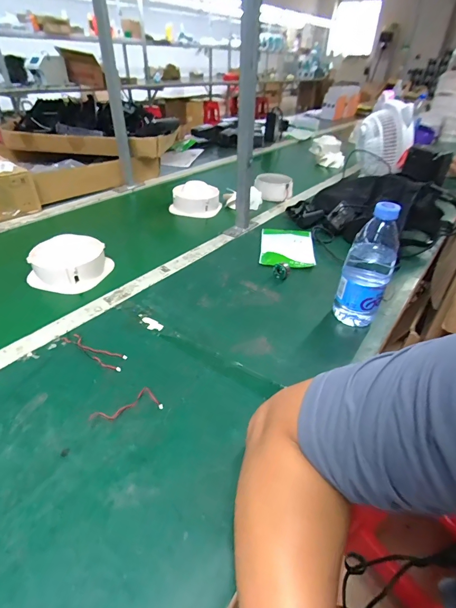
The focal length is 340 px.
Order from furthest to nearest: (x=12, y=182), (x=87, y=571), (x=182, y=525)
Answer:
1. (x=12, y=182)
2. (x=182, y=525)
3. (x=87, y=571)

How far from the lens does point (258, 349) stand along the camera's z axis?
0.510 m

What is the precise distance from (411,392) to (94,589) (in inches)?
11.37

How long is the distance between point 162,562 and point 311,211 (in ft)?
2.635

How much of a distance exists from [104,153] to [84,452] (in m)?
0.955

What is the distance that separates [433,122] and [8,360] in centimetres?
258.8

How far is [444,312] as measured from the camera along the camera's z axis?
70.1cm

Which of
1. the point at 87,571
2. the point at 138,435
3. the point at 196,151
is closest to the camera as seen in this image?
the point at 87,571

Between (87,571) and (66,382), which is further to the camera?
(66,382)

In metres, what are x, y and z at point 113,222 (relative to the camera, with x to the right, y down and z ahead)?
(-0.339, -0.241, 0.998)

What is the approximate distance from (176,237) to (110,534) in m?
0.868

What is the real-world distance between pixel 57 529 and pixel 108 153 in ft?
3.359

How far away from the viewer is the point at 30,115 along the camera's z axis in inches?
41.45

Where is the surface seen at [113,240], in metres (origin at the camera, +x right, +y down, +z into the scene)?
(-0.331, -0.184, 0.981)

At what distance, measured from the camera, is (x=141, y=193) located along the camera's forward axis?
1.072 meters

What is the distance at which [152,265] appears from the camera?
1.017m

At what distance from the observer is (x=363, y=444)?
0.802 feet

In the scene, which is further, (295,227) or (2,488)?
(295,227)

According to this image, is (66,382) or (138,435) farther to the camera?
(66,382)

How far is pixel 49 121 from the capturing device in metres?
1.076

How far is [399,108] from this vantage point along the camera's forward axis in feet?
3.854

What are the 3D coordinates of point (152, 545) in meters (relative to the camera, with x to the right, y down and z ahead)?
(-0.067, 0.213, 0.298)

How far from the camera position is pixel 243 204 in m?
0.838
